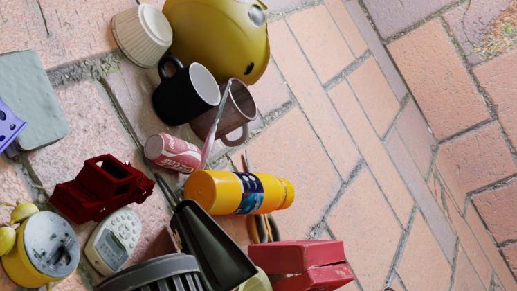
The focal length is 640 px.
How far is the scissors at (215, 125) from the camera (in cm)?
111.2
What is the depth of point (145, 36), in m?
1.118
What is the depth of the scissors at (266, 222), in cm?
125.9
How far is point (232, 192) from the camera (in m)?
1.093
